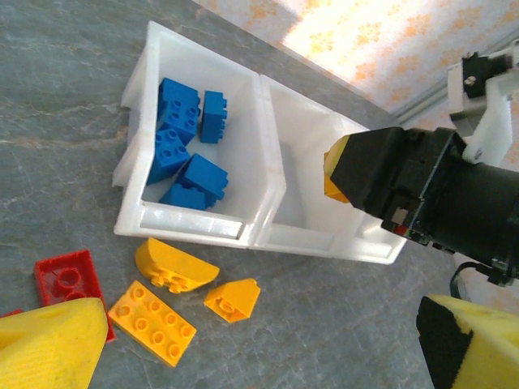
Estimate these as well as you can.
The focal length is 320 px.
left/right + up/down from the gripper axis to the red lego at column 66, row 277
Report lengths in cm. Left by 12.8 cm; down by 6.8 cm
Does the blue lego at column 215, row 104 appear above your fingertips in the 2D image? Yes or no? Yes
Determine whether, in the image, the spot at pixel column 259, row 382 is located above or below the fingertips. Below
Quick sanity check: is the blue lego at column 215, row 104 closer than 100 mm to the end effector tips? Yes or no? No
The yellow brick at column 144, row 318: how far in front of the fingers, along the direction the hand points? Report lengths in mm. 99 mm
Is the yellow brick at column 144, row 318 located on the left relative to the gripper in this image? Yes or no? Yes
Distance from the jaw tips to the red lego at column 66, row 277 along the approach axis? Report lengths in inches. 3.7 in
